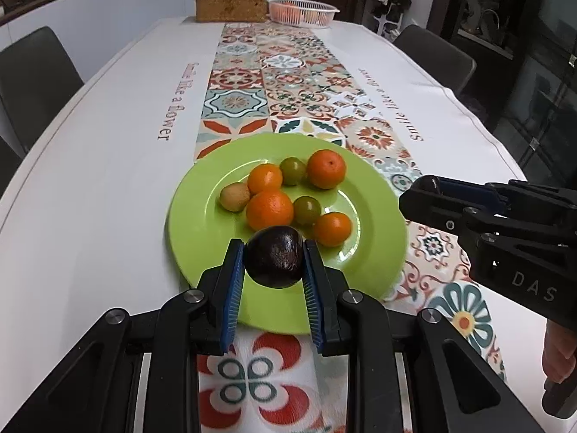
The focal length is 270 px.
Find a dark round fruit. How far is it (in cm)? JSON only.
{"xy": [275, 261], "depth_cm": 10.5}
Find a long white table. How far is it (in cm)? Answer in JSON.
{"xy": [103, 167], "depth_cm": 28.2}
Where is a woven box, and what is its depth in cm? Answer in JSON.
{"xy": [229, 7], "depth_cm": 77.6}
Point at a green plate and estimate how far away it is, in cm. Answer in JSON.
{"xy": [198, 231], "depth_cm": 21.6}
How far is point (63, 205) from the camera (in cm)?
23.6
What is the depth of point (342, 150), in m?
0.30
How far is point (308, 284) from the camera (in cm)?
9.7
